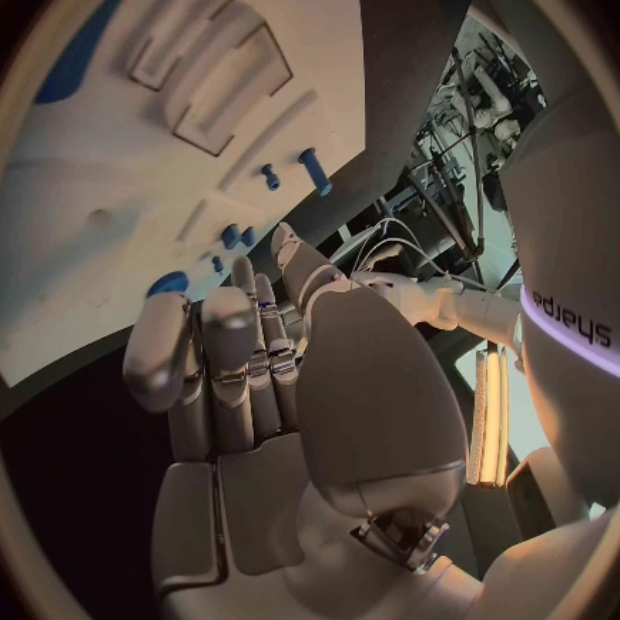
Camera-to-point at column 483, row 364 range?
approx. 47.3 cm
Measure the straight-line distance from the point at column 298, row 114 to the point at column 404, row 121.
approx. 22.4 cm
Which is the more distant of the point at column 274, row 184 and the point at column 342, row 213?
the point at column 342, row 213
